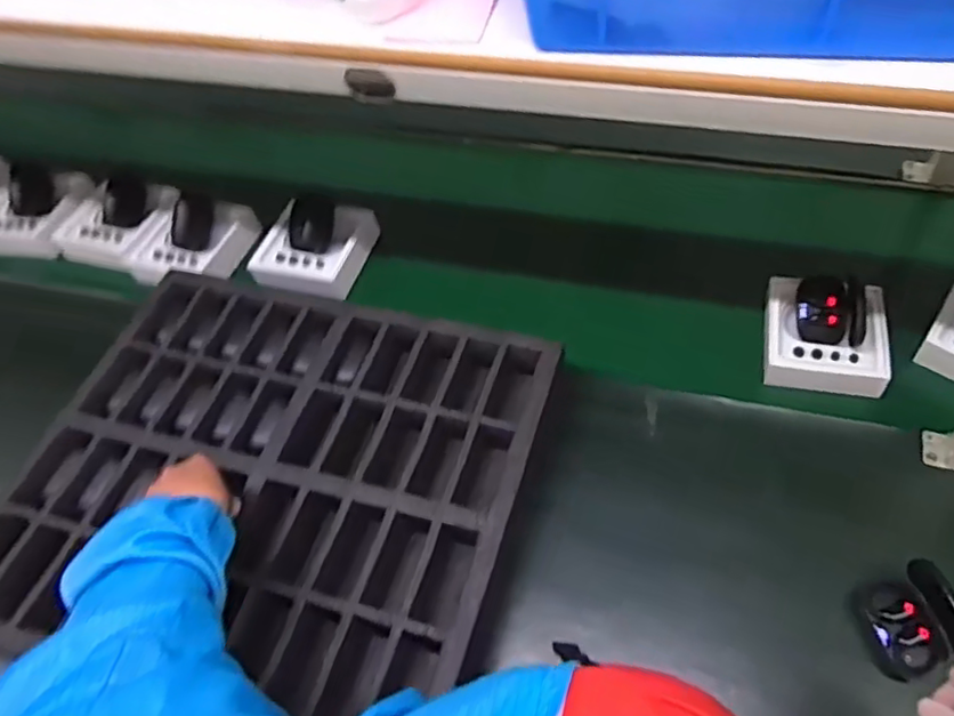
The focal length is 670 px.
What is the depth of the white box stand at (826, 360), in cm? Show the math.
Endpoints: (763, 337), (889, 337)
Real size: about 15.3 cm
Size in the image = 889 - 763 = 126 px
Depth = focal length * real size / size in the image = 670 * 15.3 / 126 = 81.4 cm
